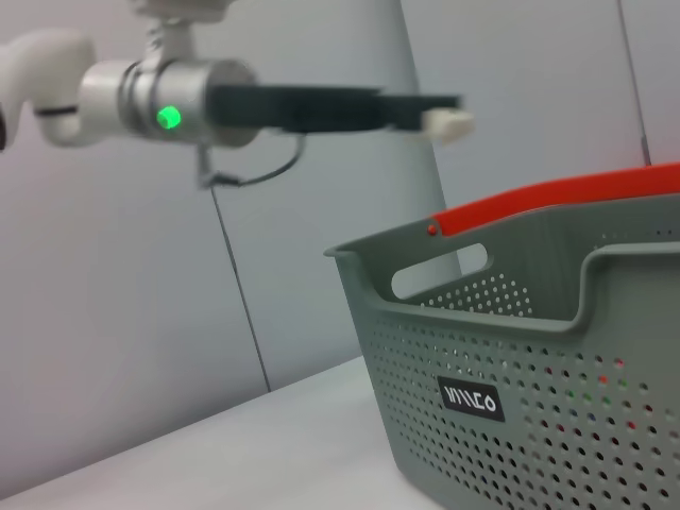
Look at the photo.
range to the spot at pixel (64, 242) ... 31 inches
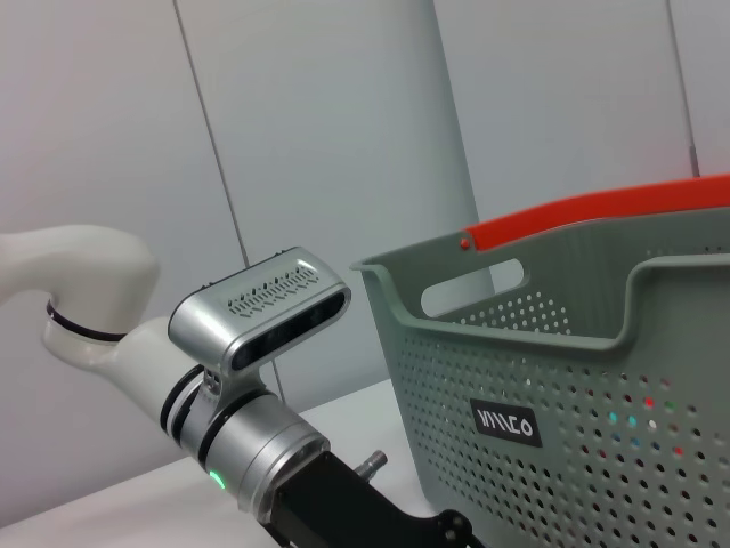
range to the bin at (570, 377) ... 13 inches
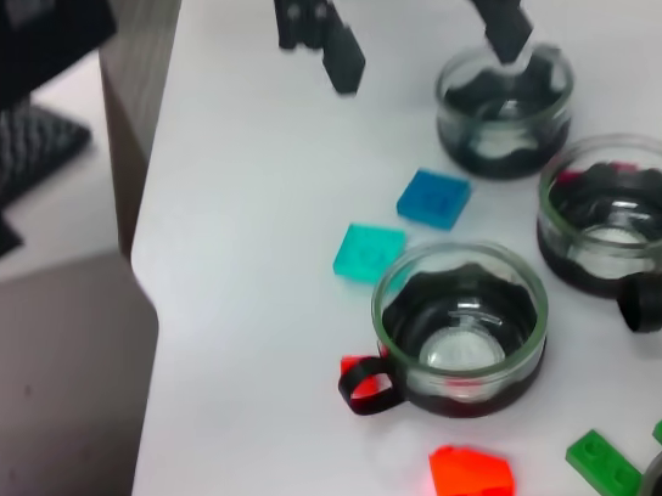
range to the cups at (463, 325) ... 14 inches
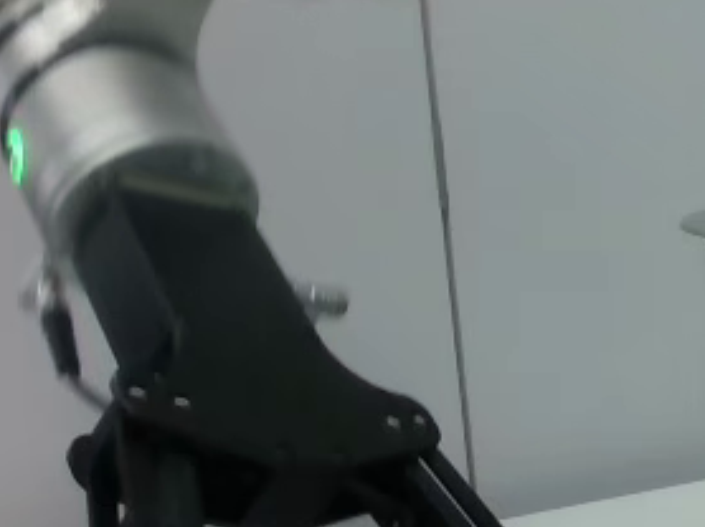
range to the spot at pixel (490, 452) ... 34 inches
